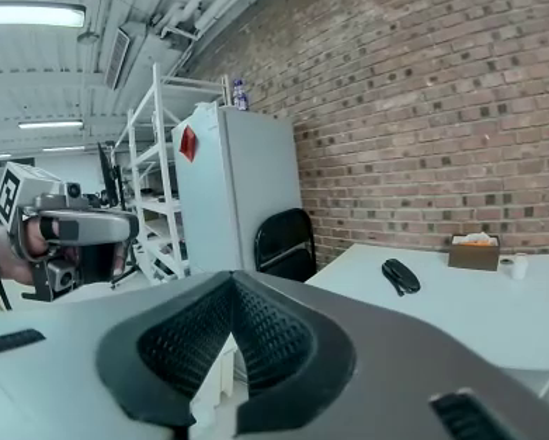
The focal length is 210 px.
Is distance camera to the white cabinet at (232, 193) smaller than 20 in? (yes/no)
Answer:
no
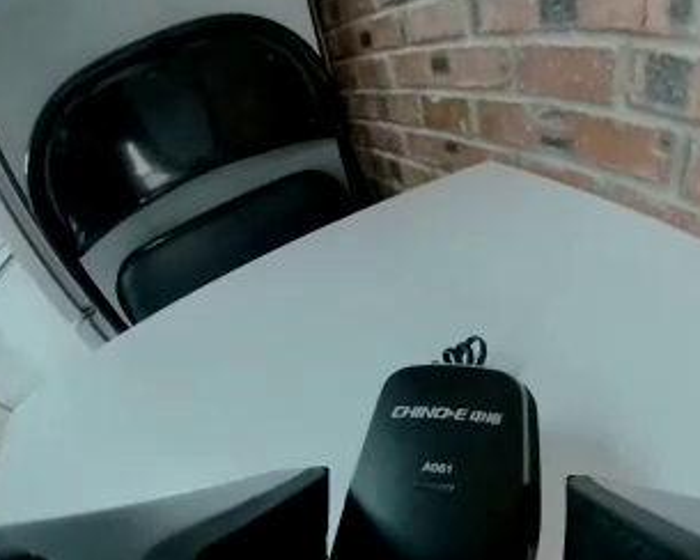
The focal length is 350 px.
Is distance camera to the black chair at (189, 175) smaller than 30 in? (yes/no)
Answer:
yes
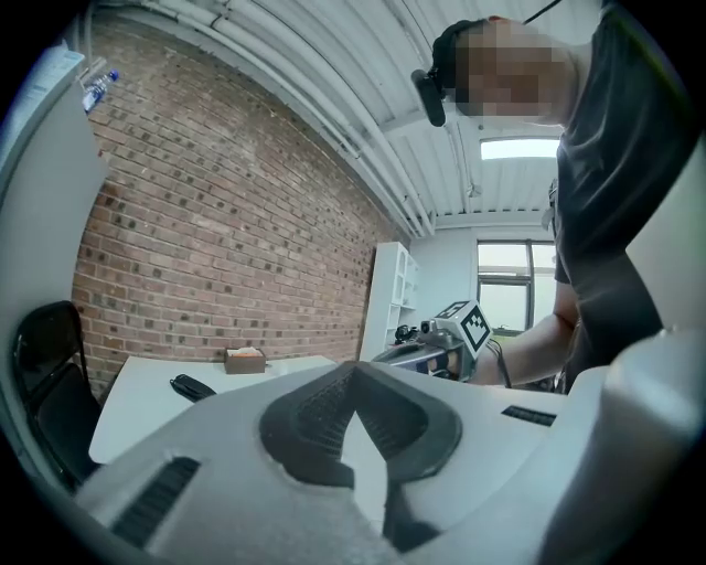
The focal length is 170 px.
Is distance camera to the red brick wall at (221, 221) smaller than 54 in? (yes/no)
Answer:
yes
